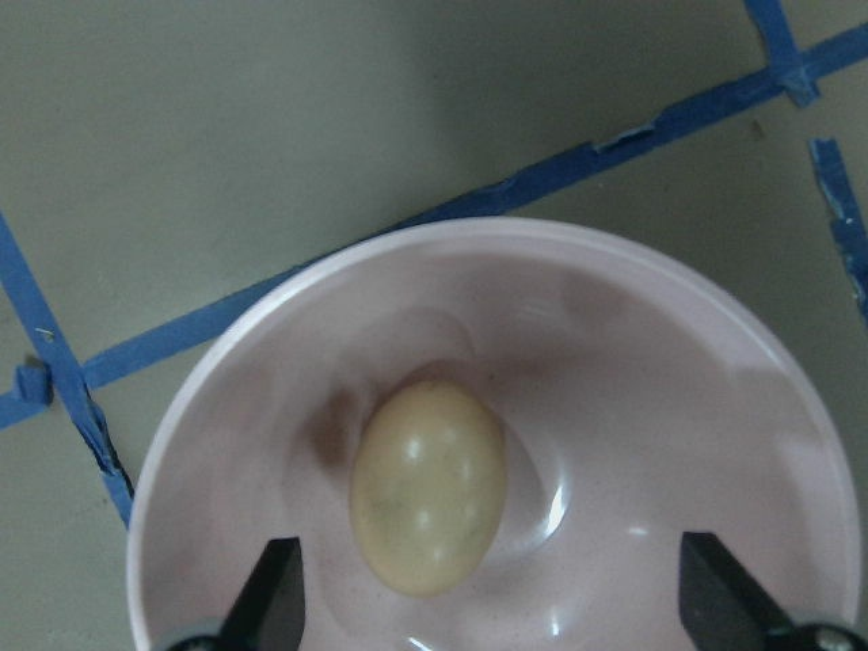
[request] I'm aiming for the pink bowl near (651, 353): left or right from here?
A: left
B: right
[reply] B: right
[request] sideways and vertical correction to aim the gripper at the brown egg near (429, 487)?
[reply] 15 mm left; 16 mm up
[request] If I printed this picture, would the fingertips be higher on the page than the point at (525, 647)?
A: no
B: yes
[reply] B: yes
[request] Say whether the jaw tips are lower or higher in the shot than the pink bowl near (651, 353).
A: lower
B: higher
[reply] A: lower
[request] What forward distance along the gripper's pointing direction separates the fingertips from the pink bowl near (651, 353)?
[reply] 17 mm
